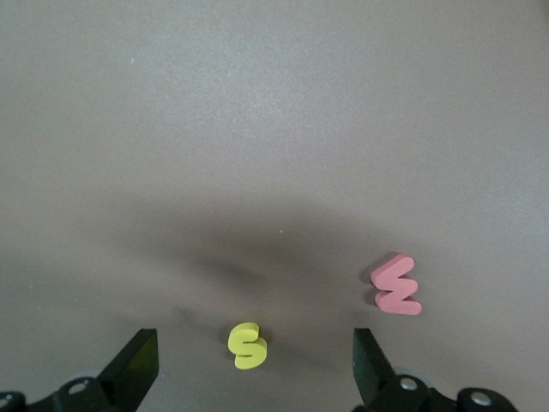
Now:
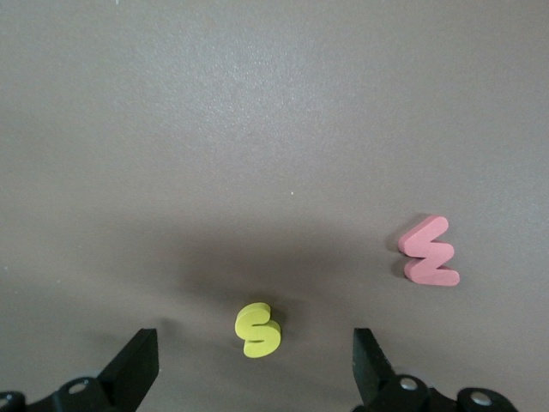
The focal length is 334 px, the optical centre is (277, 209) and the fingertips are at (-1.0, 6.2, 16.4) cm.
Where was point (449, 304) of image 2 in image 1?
[412, 329]
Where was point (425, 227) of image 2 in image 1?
[394, 264]
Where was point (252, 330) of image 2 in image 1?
[242, 346]
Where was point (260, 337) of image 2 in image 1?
[249, 352]
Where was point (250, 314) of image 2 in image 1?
[241, 333]
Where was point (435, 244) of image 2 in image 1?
[402, 279]
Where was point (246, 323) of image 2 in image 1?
[238, 340]
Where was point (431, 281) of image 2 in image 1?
[396, 311]
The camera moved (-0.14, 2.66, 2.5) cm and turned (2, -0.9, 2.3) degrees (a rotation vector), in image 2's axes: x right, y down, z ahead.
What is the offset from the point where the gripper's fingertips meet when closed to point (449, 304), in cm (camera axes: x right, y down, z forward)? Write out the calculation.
Same point in image 1: (412, 329)
Lens distortion: small
With the camera's turn undone = (412, 329) rotated by (-2, 0.9, -2.3) degrees = (425, 337)
Shift in y = 337 - 304 = 33 px
Pixels from centre = 337 - 209 = 128 px
Depth = (focal length * move down - pixels from centre * move ahead) / shift = (334 * 2.66 - 128 * 2.5) / 33 = (888.44 - 320) / 33 = 568.44 / 33 = 17.2 cm
Right of the camera = (x - centre x) * depth / focal length = (449 - 277) * 17.2 / 334 = 8.9 cm
Down from the camera = (y - centre y) * depth / focal length = (304 - 209) * 17.2 / 334 = 4.9 cm
From the fingertips = (right, down, depth) - fingertips = (8.9, 4.9, 17.2) - (-1.0, 6.2, 16.4) = (9.9, -1.3, 0.8) cm
Would closing now pinch that exact spot? no
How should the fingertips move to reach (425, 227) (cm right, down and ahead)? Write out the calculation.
Same point in image 1: (394, 264)
Lens distortion: small
With the camera's turn undone = (394, 264) rotated by (-2, 0.9, -2.3) degrees = (403, 271)
Shift in y = 271 - 227 = 44 px
Pixels from centre = 271 - 209 = 62 px
Depth = (focal length * move down - pixels from centre * move ahead) / shift = (334 * 2.66 - 62 * 2.5) / 44 = (888.44 - 155) / 44 = 733.44 / 44 = 16.7 cm
Right of the camera = (x - centre x) * depth / focal length = (425 - 277) * 16.7 / 334 = 7.4 cm
Down from the camera = (y - centre y) * depth / focal length = (227 - 209) * 16.7 / 334 = 0.9 cm
From the fingertips = (right, down, depth) - fingertips = (7.4, 0.9, 16.7) - (-1.0, 6.2, 16.4) = (8.4, -5.3, 0.3) cm
Would closing now pinch that exact spot? no
